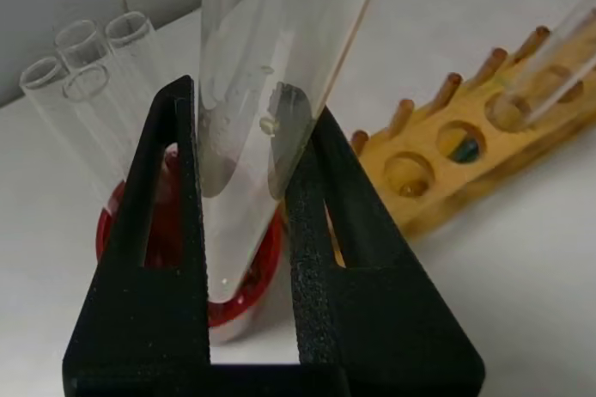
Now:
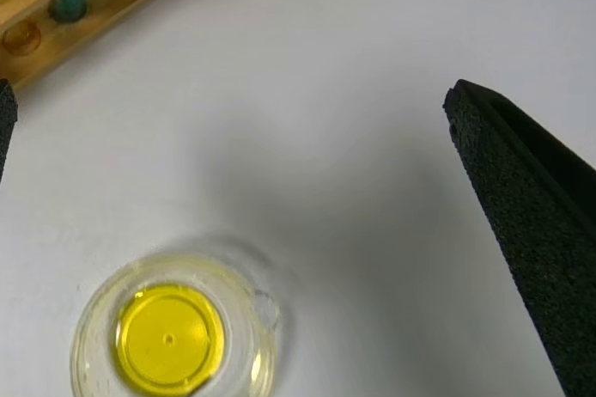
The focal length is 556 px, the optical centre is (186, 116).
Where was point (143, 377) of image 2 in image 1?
out of view
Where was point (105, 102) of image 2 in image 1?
[489, 263]
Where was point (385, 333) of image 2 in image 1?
out of view
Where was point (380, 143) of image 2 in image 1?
out of view
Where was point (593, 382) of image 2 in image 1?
on the gripper
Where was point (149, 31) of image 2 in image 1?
[525, 200]
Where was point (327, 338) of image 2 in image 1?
out of view
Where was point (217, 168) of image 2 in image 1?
out of view
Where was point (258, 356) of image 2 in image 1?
out of view
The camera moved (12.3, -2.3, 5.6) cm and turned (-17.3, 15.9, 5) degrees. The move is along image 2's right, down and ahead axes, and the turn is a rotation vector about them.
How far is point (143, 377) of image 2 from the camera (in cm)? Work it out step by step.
In image 1: out of view, so can't triangulate
Depth ≈ 27.1 cm
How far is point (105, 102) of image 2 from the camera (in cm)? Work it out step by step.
In image 1: (489, 263)
Lens distortion: small
Without the rotation = (489, 263) rotated by (17.3, -15.9, -5) degrees = (309, 68)
Shift in x = 309 − 105 = 204 px
Pixels from centre = 309 − 186 = 123 px
Depth = (focal length × move right − pixels from centre × move ahead) ÷ shift = (556 × 12.3 − 123 × 5.6) ÷ 204 = (6838.8 − 688.8) ÷ 204 = 6150 ÷ 204 = 30.1 cm
